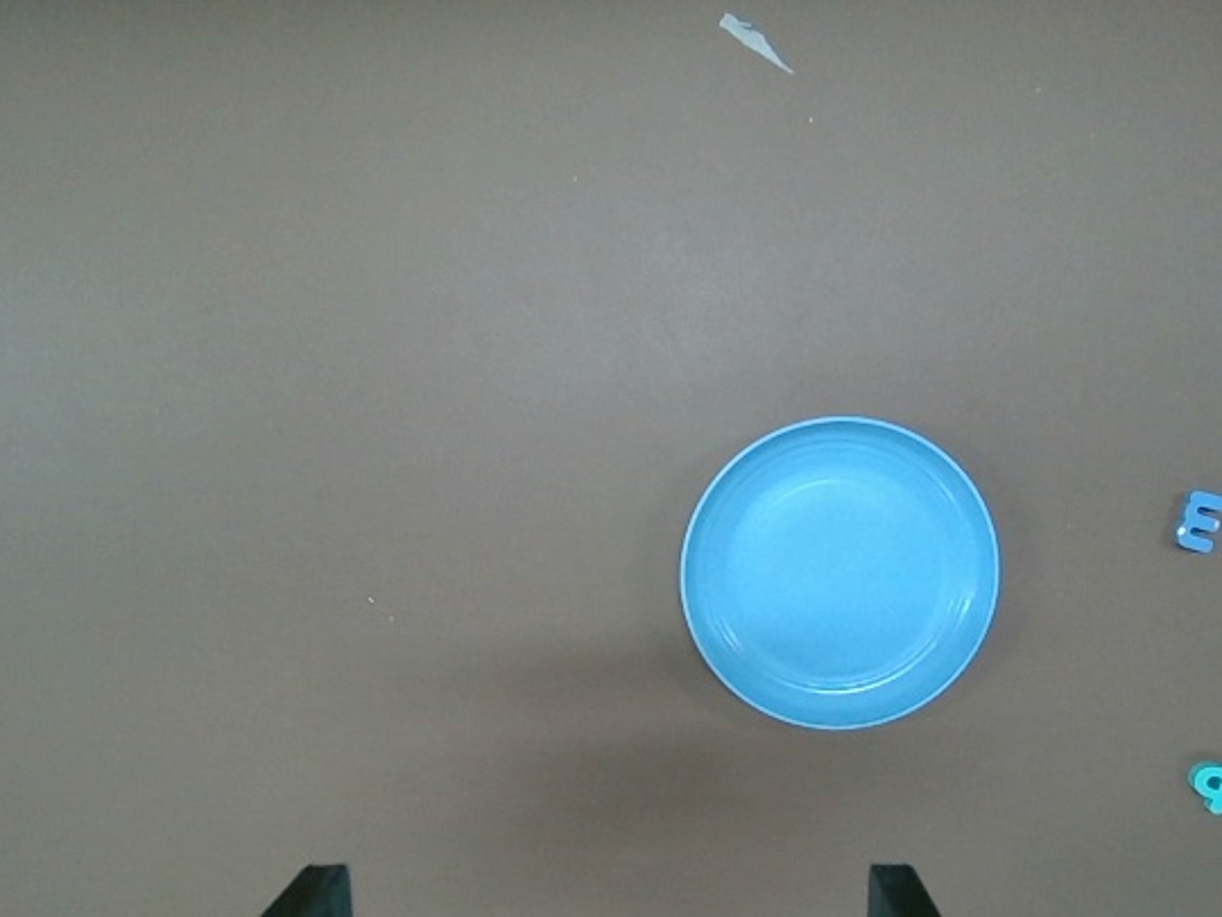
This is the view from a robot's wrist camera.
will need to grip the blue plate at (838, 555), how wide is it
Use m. About 0.196 meters.
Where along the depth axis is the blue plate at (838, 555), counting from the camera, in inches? About 22.1 inches.
